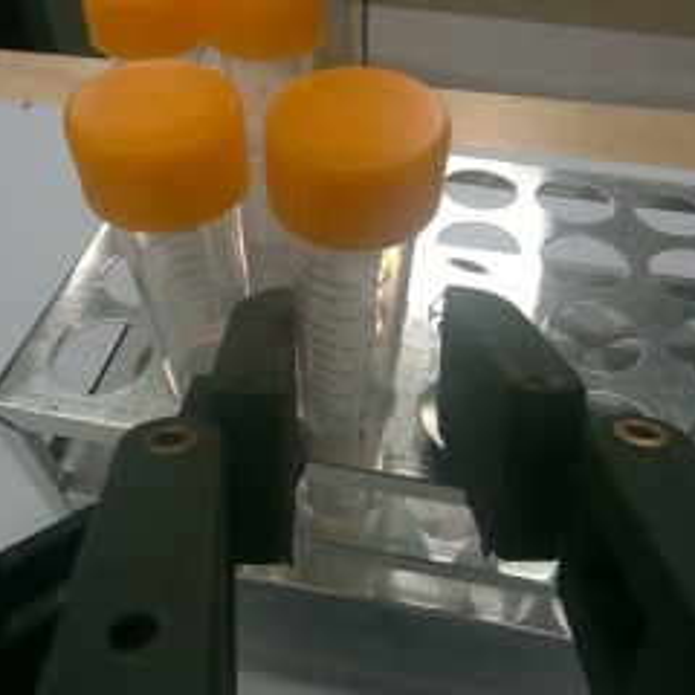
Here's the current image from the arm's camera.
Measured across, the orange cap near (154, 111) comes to 19 mm.
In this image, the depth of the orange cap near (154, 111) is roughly 71 mm.
